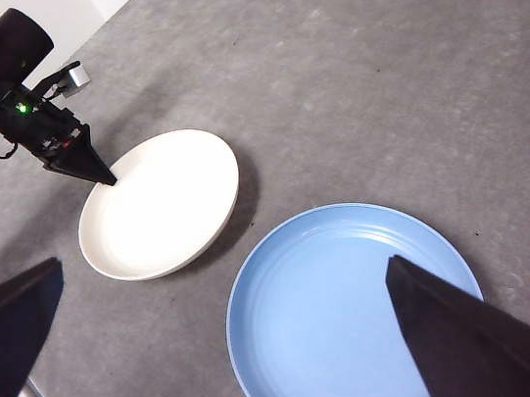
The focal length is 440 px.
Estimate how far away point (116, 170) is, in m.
0.548
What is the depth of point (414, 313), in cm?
10.6
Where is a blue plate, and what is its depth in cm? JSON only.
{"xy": [354, 304], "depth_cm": 36.9}
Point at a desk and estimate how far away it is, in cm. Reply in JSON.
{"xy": [372, 58], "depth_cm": 54.0}
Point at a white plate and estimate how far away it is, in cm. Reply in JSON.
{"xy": [162, 206], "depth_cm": 50.7}
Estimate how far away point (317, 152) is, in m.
0.485
